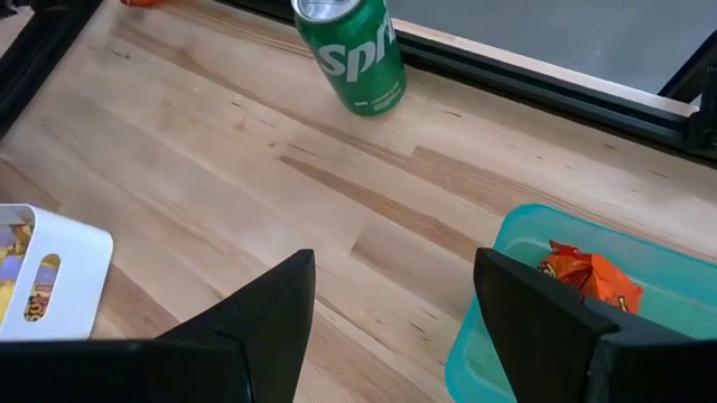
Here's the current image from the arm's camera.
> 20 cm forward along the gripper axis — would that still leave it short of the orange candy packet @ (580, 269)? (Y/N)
N
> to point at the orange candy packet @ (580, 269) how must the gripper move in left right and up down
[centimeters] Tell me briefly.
Move 13.0 cm right and 6.8 cm down.
